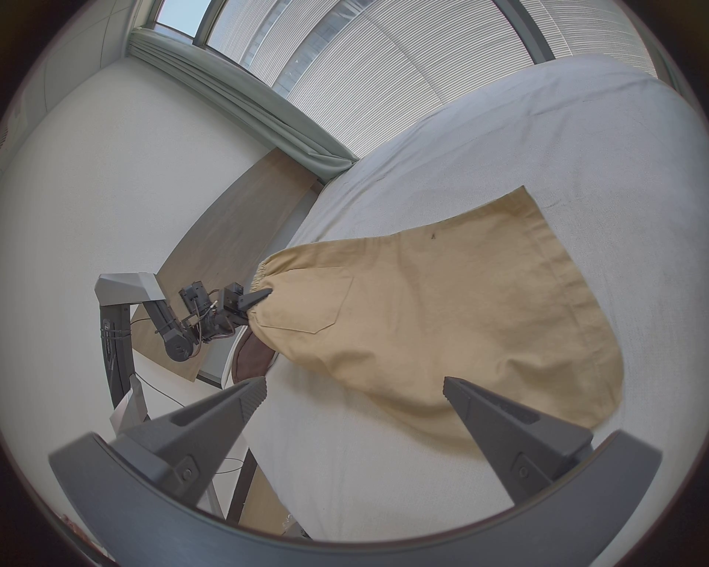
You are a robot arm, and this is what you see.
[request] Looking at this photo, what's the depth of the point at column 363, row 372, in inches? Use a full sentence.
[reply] Along the camera's viewing axis, the point at column 363, row 372 is 7.7 inches out.
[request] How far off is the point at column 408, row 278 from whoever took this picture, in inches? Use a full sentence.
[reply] The point at column 408, row 278 sits 9.6 inches from the camera.
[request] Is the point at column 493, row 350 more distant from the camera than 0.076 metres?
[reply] Yes
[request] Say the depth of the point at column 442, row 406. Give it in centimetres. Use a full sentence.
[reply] Measured from the camera, the point at column 442, row 406 is 13.4 centimetres away.
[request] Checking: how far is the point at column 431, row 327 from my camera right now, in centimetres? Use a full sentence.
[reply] The point at column 431, row 327 lies at roughly 19.3 centimetres from the camera.
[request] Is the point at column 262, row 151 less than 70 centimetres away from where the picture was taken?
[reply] No
